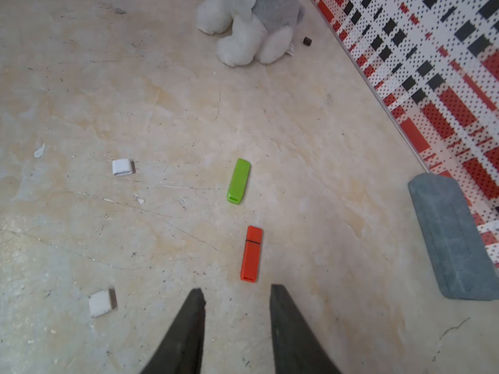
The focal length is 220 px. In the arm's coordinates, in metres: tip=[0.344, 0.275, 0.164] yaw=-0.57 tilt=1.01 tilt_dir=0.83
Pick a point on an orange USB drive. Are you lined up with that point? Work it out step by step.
Orange USB drive: pixel (254, 232)
Where the gripper would land if lowered vertically: (193, 311)
Gap right in the picture ≈ 0.062 m
Gap up in the picture ≈ 0.076 m
Picture right, in the arm's axes = (cos(yaw), sin(yaw)) = (cos(-0.57), sin(-0.57)) = (0.842, -0.540)
Picture up, in the arm's axes = (-sin(yaw), cos(yaw)) = (0.540, 0.842)
Move = gap right · picture right + gap up · picture up = 0.062 · (0.842, -0.540) + 0.076 · (0.540, 0.842) = (0.093, 0.031) m
Goal = tip + move = (0.344, 0.275) + (0.093, 0.031) = (0.437, 0.306) m
Length of the move = √(0.093² + 0.031²) = 0.098 m
Lined up (within 0.02 m)? 0.098 ≥ 0.02, so no
